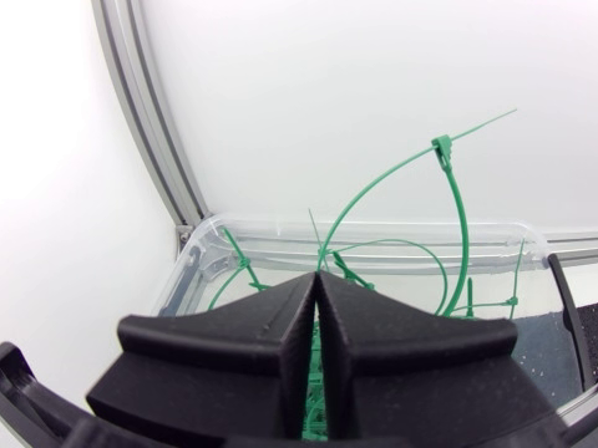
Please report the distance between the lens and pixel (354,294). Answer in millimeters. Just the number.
75

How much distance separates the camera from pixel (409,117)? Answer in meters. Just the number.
0.263

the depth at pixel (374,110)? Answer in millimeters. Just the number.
266

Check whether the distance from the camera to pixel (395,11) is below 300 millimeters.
Yes

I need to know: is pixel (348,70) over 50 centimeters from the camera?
No

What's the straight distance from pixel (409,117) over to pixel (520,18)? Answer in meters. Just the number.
0.170

